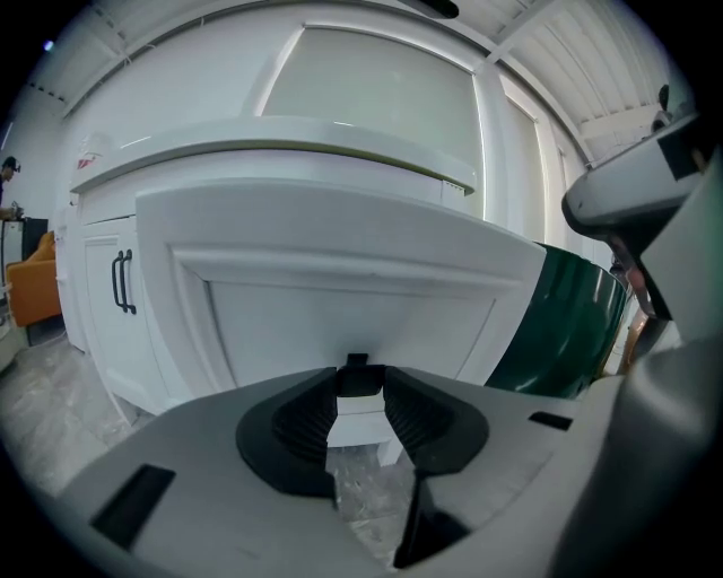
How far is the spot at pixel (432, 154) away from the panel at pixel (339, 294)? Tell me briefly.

Going straight from the spot at pixel (432, 154) to the panel at pixel (339, 294) covers 29.6 centimeters.

